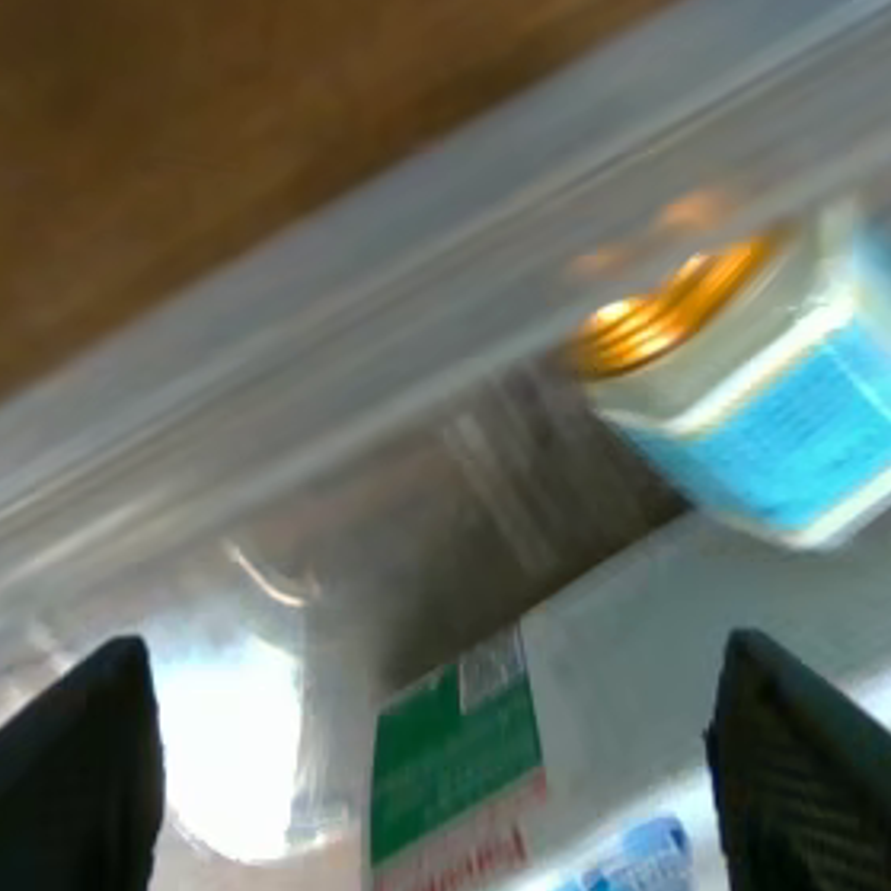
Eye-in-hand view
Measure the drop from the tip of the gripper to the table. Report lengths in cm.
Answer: The drop is 8.3 cm.
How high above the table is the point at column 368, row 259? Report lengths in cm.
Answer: Its height is 0.0 cm.
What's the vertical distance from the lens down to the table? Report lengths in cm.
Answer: It's 16.0 cm up.
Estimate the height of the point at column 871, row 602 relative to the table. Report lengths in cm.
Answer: It's 4.6 cm up.
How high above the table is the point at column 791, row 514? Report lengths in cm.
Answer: It's 4.2 cm up.
